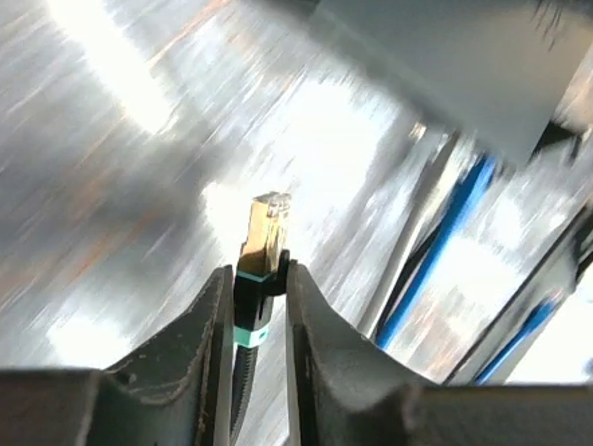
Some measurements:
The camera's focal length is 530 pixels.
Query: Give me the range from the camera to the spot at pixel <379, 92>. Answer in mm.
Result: 184 mm
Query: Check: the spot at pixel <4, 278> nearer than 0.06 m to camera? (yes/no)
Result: no
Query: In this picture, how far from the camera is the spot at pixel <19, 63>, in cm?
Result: 10 cm
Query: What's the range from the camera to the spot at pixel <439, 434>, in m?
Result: 0.03 m
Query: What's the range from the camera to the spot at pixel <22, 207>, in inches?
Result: 4 in
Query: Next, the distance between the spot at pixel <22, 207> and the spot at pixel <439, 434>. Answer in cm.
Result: 11 cm
